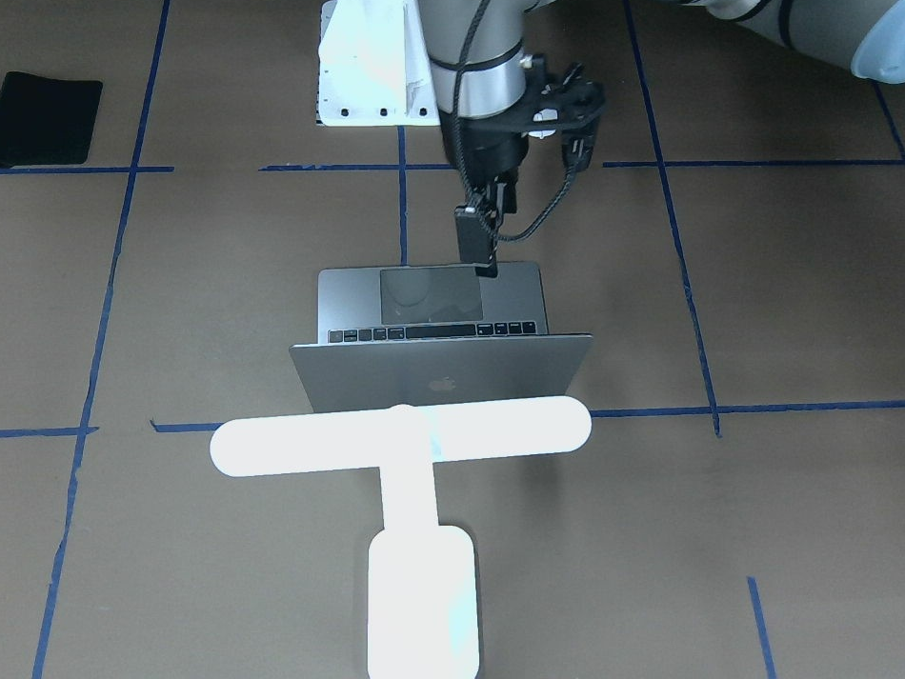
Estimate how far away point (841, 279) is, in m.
0.954
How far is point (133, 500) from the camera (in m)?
0.781
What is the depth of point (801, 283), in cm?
94.5
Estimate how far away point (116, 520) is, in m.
0.774
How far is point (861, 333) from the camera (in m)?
0.920
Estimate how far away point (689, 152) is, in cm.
103.2
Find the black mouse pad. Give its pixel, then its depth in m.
(35, 120), 1.002 m
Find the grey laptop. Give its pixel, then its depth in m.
(401, 333), 0.875 m
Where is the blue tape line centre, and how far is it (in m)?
(403, 208), 0.965 m
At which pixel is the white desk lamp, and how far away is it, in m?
(423, 606), 0.427 m
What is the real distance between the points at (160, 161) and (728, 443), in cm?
89.2
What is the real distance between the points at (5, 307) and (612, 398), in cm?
81.2
